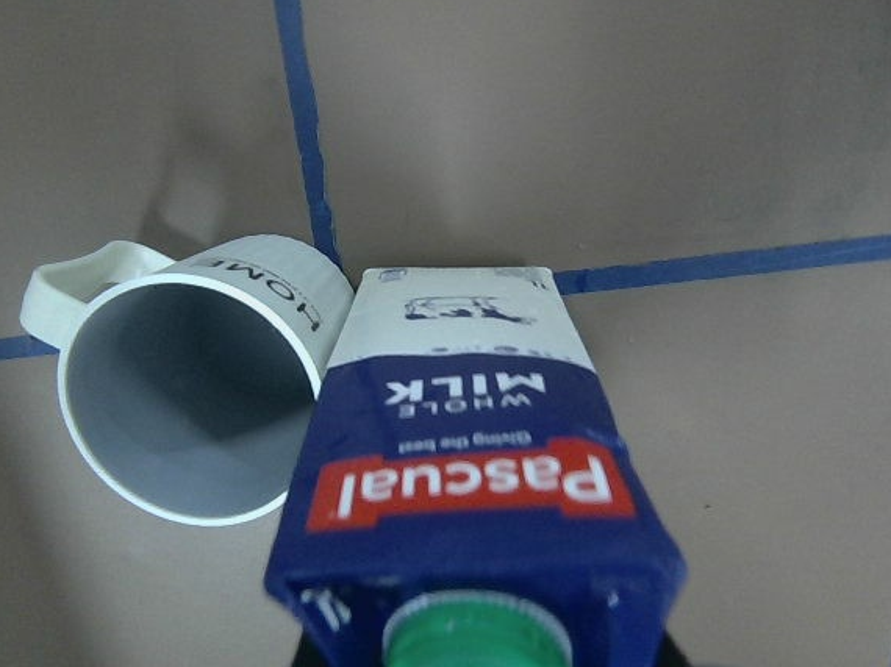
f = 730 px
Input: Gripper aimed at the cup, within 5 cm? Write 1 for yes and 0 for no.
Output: 0
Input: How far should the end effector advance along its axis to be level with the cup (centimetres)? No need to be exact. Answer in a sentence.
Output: The cup lies ahead of the gripper tips, along the gripper axis, by 15 cm.
